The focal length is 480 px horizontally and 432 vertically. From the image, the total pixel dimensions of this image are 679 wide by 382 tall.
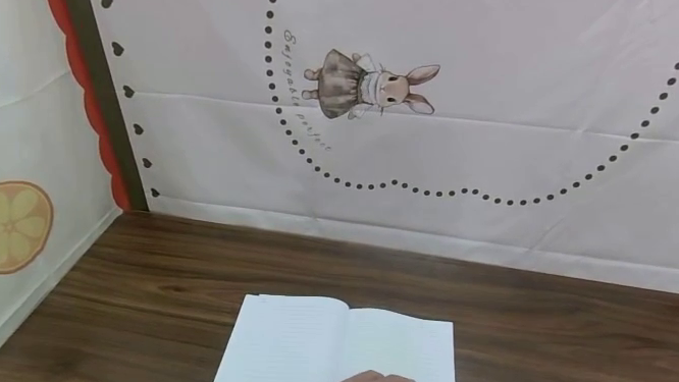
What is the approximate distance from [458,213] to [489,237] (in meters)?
0.063

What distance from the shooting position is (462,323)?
2.085ft

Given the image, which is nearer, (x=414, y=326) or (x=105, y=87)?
(x=414, y=326)

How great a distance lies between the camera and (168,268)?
0.705 m

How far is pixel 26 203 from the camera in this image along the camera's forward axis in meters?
0.602

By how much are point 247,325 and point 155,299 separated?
0.485 feet

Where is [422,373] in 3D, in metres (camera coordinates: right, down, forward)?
(0.102, 0.246, 0.567)

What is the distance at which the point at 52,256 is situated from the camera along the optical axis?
658 millimetres

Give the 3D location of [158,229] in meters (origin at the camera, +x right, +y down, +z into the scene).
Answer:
(-0.301, 0.071, 0.785)

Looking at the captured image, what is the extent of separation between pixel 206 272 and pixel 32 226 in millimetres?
237

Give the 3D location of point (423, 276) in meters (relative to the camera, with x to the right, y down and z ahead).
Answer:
(0.125, 0.141, 0.711)

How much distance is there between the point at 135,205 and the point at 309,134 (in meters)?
0.347

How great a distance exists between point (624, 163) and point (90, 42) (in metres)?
0.716

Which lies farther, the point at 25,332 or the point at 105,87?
the point at 105,87

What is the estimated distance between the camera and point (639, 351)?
616mm

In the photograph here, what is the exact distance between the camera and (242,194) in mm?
771

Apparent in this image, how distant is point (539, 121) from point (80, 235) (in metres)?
0.675

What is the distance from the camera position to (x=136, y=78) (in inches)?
26.62

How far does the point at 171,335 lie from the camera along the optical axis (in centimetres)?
60.3

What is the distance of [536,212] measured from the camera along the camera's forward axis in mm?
703
